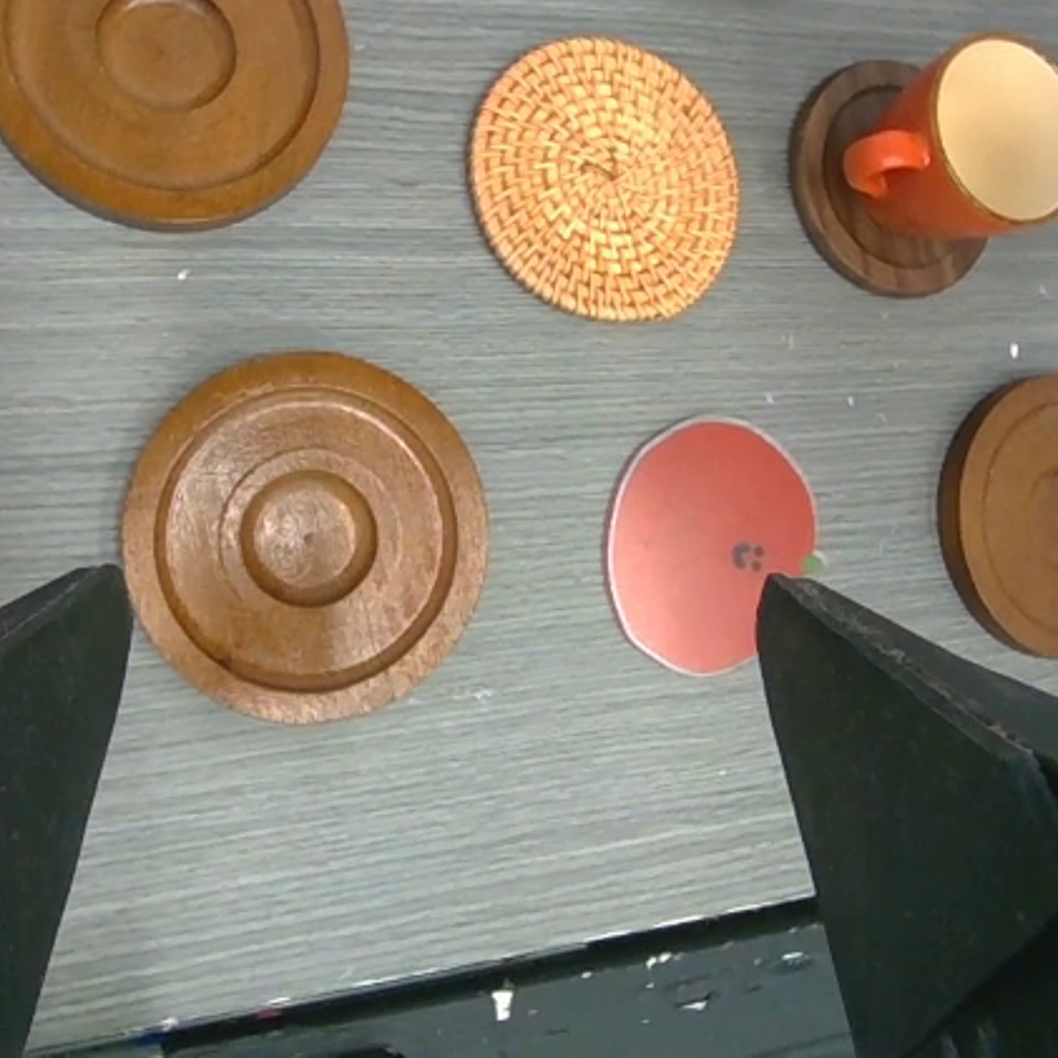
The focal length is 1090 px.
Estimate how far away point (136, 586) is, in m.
0.303
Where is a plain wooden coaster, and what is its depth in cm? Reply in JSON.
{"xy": [900, 265], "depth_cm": 39.8}
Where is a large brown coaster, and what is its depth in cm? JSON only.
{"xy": [1056, 478], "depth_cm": 41.2}
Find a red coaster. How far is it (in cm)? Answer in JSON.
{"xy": [714, 503], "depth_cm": 37.3}
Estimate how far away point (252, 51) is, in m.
0.327
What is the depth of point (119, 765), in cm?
30.9
